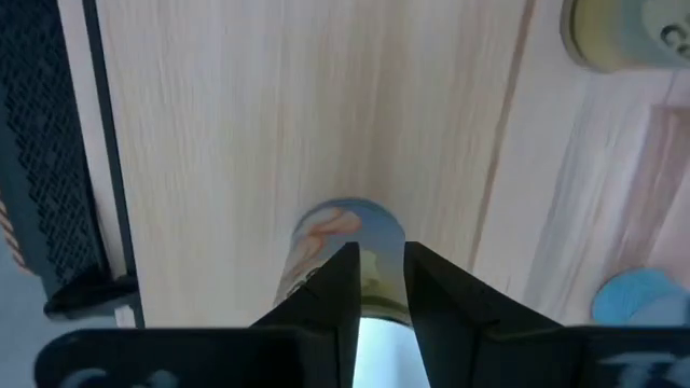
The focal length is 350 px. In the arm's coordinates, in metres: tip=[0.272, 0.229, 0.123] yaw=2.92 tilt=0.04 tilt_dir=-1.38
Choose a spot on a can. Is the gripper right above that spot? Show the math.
Can: pixel (623, 33)
Going straight down, the gripper lands at: (369, 182)
Error right in the image ~ 0.125 m
Error up in the image ~ 0.075 m
Image right, in the arm's axes = (cos(yaw), sin(yaw)) = (cos(2.92), sin(2.92)) = (-0.976, 0.220)
Image up, in the arm's axes = (-sin(yaw), cos(yaw)) = (-0.220, -0.976)
Move = error right * image right + error up * image up = 0.125 * (-0.976, 0.220) + 0.075 * (-0.220, -0.976) = (-0.139, -0.046) m
Target = tip + move = (0.272, 0.229) + (-0.139, -0.046) = (0.133, 0.183) m
Distance to move = sqrt((-0.139)**2 + (-0.046)**2) = 0.146 m
Lined up (within 0.02 m)? 0.146 >= 0.02, so no
